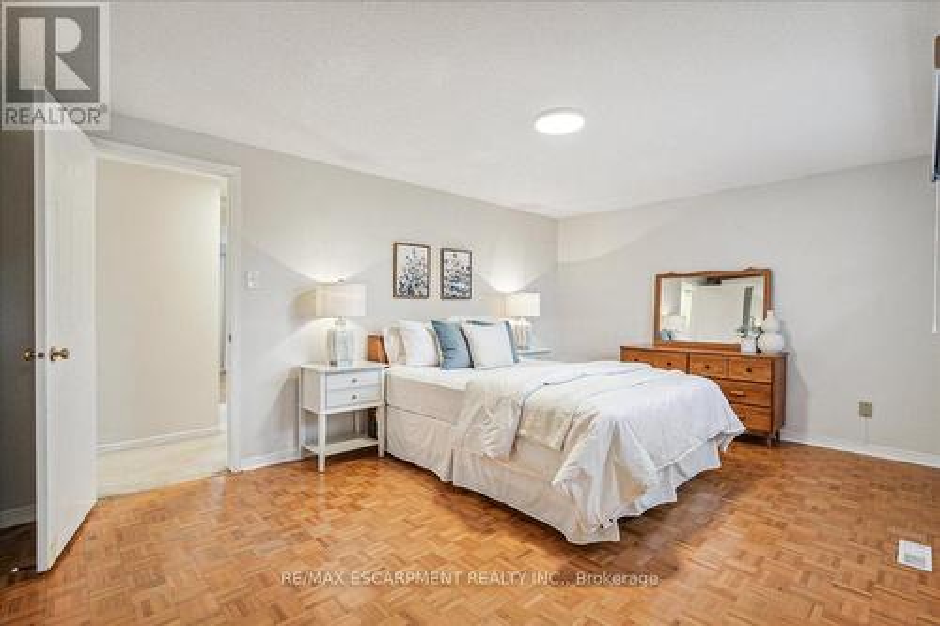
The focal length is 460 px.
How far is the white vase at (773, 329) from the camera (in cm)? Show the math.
Opposite edges: (771, 310), (771, 354)
Actual size ~ 39.3 cm
Apparent size = 354 - 310 = 44 px
Distance = focal length * actual size / apparent size = 460 * 39.3 / 44 = 410.9 cm
